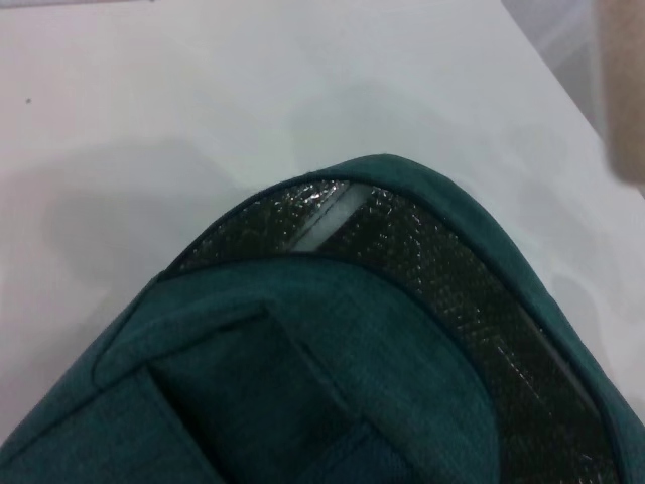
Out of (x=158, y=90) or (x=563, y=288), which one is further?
(x=563, y=288)

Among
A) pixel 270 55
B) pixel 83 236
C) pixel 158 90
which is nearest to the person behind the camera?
pixel 83 236

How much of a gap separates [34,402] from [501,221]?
427mm

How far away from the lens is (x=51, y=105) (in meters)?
0.375

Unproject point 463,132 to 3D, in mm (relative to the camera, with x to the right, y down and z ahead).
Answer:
(146, -112, 611)

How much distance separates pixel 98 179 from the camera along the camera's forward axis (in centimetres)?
37.0

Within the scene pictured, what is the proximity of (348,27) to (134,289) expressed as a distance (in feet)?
1.158

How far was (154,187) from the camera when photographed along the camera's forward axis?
0.390 m

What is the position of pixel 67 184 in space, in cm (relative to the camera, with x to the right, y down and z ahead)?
(-14.4, -3.5, 35.8)

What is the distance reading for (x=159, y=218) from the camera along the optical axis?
1.252 feet

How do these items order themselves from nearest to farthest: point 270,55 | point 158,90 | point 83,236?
point 83,236
point 158,90
point 270,55

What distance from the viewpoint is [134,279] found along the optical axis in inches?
13.96

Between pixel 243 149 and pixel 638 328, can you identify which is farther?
pixel 638 328

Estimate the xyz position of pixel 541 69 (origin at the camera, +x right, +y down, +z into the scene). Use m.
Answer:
(0.280, -0.219, 0.769)

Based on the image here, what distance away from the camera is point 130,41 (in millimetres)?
430

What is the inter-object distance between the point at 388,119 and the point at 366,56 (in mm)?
69

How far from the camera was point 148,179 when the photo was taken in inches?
15.33

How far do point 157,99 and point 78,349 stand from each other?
0.606 feet

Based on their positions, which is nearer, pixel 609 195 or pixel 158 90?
pixel 158 90

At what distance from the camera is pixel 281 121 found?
479 mm

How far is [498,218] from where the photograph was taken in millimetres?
578

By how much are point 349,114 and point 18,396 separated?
0.342 meters
